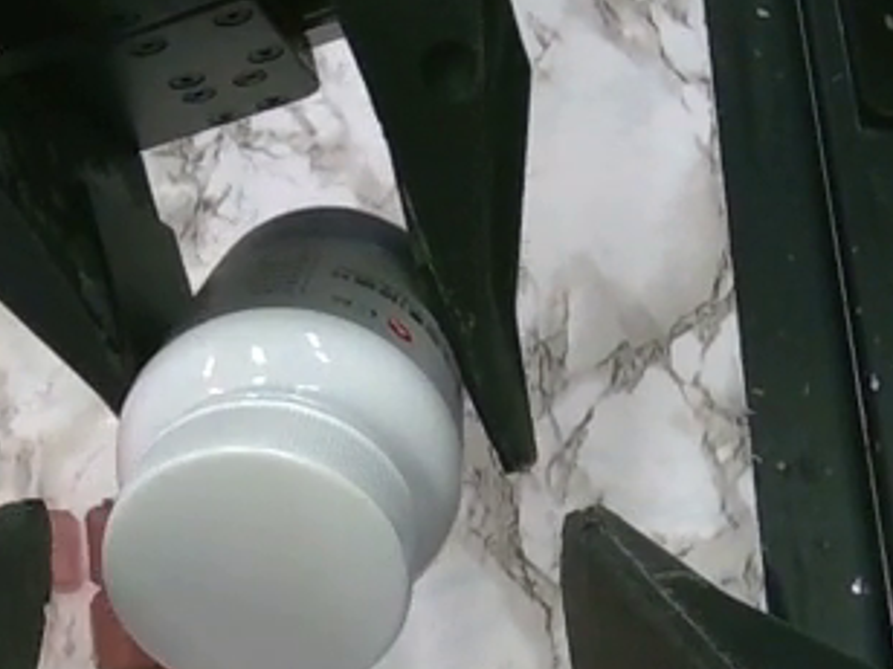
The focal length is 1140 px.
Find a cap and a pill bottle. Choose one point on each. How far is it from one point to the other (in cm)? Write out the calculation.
Cap: pixel (259, 554), depth ≈ 14.0 cm
Pill bottle: pixel (291, 432), depth ≈ 13.8 cm
Difference in the image plane ≈ 1.6 cm
Depth difference = 14.0 − 13.8 = 0.2 cm
Total distance = √(difference in the image plane² + depth difference²) = √(1.6² + 0.2²) = 1.6 cm
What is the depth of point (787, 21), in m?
0.42
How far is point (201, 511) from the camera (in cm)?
13.8
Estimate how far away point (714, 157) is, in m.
0.40
